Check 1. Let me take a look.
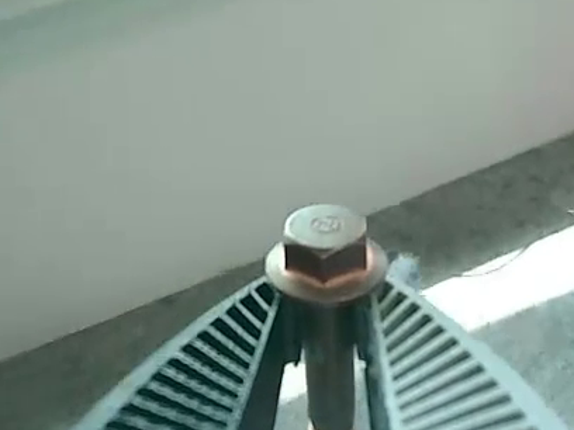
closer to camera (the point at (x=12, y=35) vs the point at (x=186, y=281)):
point at (x=12, y=35)
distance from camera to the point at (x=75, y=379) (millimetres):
478
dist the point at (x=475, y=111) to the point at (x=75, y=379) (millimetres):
373
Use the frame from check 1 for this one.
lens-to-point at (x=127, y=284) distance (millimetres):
510
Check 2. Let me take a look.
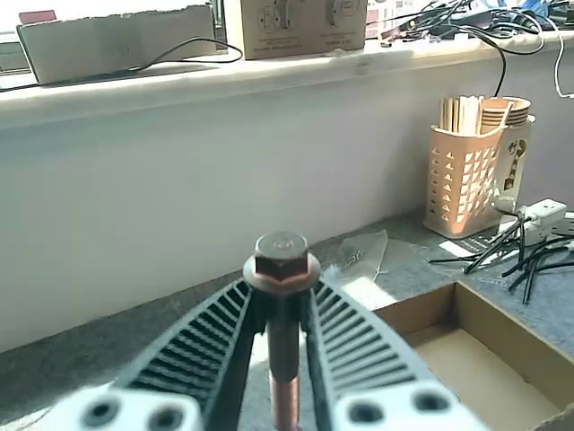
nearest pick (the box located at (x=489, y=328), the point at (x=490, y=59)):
box located at (x=489, y=328)
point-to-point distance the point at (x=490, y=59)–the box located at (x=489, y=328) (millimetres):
463
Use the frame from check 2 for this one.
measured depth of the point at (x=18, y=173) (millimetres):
396
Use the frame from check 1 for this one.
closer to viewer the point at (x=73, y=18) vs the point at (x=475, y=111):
point at (x=73, y=18)
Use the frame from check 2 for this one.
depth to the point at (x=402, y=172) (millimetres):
661
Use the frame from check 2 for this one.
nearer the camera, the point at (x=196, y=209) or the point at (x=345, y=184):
point at (x=196, y=209)
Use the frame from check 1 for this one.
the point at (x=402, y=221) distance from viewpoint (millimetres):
517
